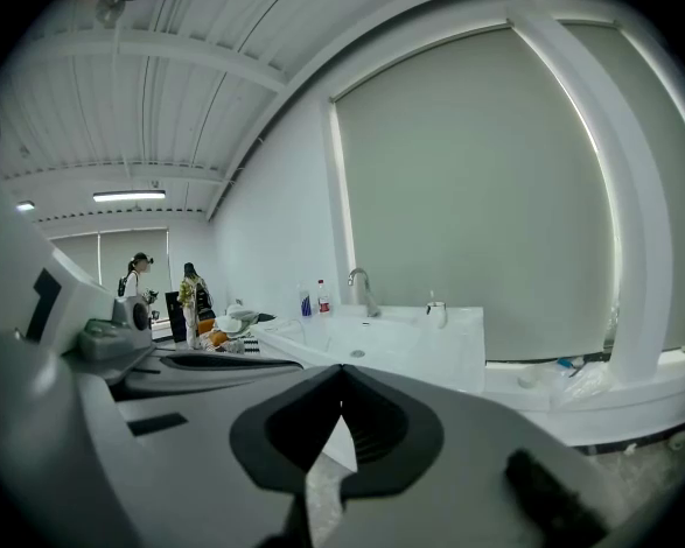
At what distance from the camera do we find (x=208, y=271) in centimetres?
339.0

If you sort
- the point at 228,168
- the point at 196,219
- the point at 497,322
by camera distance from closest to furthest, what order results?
the point at 497,322, the point at 228,168, the point at 196,219

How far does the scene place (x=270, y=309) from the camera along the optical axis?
179.2 centimetres

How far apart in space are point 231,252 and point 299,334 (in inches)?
94.53

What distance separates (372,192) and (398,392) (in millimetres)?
1179

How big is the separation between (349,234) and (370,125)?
815 millimetres

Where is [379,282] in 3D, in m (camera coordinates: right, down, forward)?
(0.238, 0.055, 1.106)

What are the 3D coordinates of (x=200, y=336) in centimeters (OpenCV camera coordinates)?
(-212.0, 92.1, 211.1)

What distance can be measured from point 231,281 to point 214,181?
1.687m

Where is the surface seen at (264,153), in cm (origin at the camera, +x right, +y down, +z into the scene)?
(-89.9, -140.2, 171.3)

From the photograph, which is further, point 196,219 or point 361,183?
point 196,219

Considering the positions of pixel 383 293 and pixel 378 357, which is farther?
pixel 383 293

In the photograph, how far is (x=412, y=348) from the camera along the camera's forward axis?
630 millimetres

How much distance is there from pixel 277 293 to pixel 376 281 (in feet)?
3.346

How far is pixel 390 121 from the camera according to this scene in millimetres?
936

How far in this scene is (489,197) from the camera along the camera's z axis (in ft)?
2.223

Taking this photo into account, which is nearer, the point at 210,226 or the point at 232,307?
the point at 232,307

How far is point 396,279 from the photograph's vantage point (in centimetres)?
103.5

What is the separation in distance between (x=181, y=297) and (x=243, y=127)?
2284 mm

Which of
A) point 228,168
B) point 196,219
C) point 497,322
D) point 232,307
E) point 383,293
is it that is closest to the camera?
point 497,322

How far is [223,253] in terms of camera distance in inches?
115.91

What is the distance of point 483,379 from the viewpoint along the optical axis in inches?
10.53

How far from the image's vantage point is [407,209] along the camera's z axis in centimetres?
95.0
